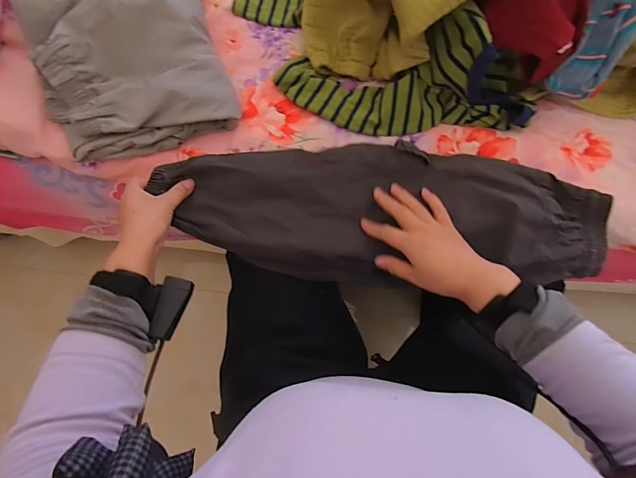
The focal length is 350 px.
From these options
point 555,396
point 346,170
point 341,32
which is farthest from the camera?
point 341,32

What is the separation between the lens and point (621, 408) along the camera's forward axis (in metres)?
0.291

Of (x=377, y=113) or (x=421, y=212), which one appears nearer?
(x=421, y=212)

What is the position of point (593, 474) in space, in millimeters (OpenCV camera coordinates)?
(165, 141, 211)

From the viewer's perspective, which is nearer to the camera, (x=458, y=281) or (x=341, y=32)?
(x=458, y=281)

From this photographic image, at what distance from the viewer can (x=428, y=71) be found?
50.5 cm

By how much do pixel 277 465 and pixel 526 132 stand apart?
1.837 ft

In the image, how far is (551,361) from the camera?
0.324 m

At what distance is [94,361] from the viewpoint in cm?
33.9

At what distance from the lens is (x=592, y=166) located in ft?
1.701

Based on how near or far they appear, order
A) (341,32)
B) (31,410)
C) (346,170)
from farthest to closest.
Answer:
(341,32)
(346,170)
(31,410)

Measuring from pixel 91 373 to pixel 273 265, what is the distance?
22.7 cm

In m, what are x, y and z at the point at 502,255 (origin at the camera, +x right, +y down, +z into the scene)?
(0.234, 0.021, 0.448)

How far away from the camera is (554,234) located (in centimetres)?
44.5

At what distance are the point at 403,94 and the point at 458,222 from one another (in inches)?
7.99

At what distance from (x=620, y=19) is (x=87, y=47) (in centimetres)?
69.4

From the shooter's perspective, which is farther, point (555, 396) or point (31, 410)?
point (555, 396)

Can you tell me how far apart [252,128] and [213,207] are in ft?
0.517

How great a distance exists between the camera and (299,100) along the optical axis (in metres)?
0.530

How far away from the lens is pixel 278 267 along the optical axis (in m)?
0.474

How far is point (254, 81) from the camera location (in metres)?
0.550

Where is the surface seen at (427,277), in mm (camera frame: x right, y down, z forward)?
(125, 44, 403)

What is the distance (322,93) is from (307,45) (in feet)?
0.264
